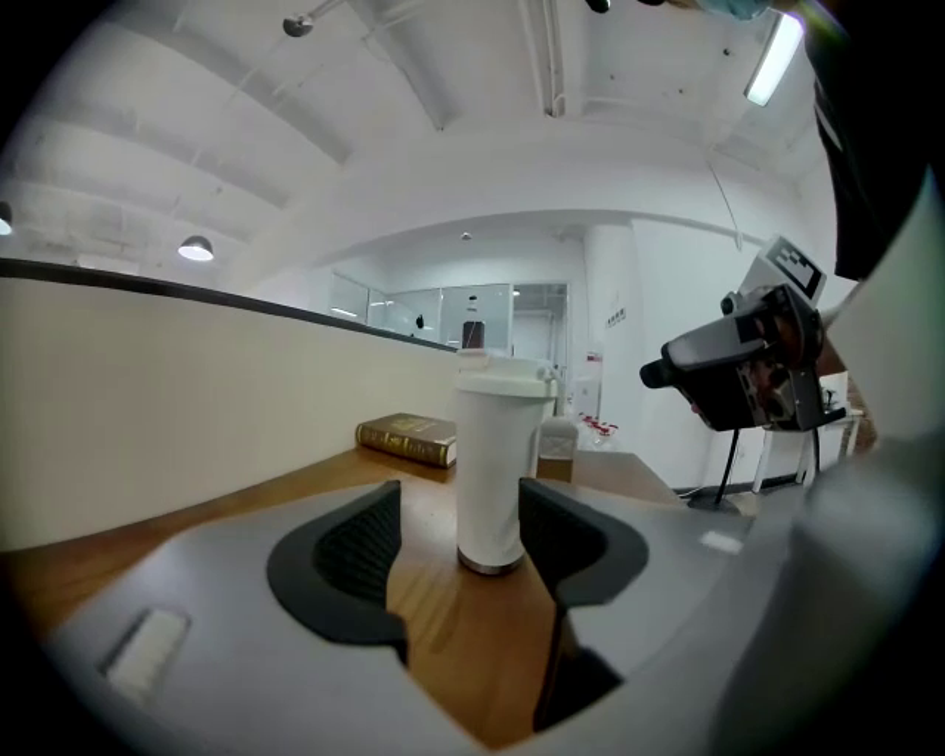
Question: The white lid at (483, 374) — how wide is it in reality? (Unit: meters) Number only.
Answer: 0.024

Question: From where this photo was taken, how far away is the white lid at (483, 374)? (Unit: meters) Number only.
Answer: 0.152

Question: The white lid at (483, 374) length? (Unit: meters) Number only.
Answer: 0.068

